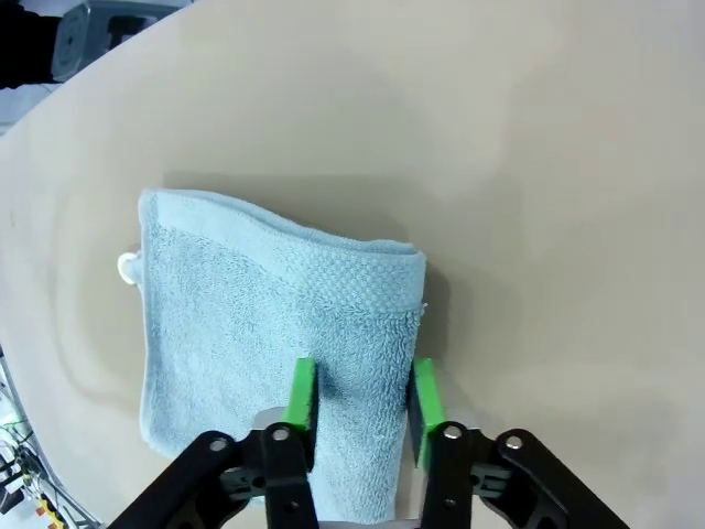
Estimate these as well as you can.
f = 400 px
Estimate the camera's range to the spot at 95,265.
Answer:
About 257 mm
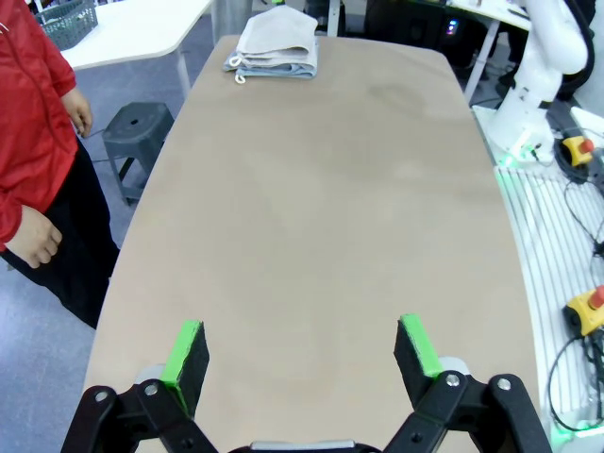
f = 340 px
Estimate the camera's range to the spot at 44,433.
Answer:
About 968 mm
